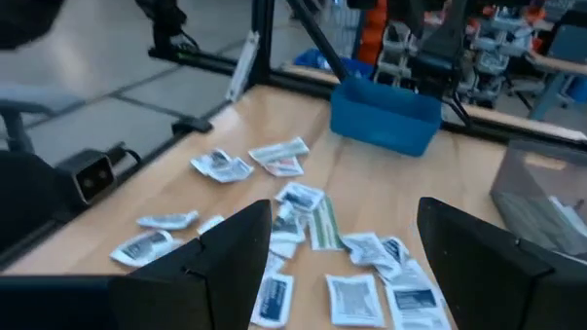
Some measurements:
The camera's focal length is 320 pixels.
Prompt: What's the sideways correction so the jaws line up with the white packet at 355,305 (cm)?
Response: 2.8 to the right

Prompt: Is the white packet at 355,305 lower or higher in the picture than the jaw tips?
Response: lower

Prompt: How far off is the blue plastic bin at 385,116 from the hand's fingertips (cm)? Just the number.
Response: 42.0

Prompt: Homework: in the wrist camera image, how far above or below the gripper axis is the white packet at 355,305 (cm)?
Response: 17.3 down

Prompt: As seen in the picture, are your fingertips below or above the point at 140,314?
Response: above

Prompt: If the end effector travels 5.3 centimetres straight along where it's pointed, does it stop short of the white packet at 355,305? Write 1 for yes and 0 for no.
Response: 1

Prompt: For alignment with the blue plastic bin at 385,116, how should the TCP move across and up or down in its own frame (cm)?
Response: 10.5 to the right and 6.3 down

